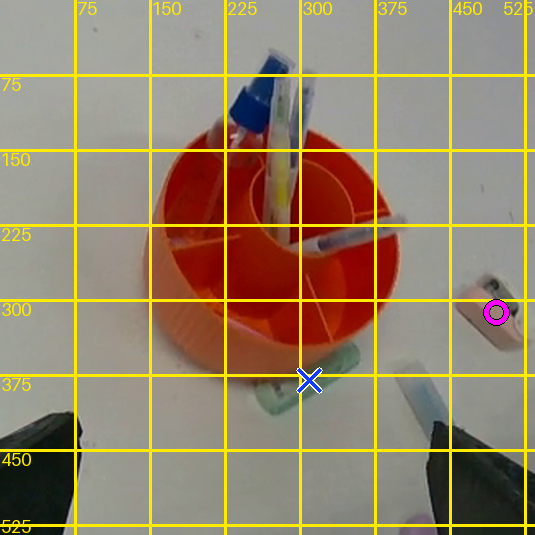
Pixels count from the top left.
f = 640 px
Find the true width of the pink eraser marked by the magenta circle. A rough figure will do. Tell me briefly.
I'd say 4 centimetres.
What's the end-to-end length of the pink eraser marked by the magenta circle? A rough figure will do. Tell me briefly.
It's about 7 centimetres long.
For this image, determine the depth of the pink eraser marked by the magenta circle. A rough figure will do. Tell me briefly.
51 centimetres from the camera.
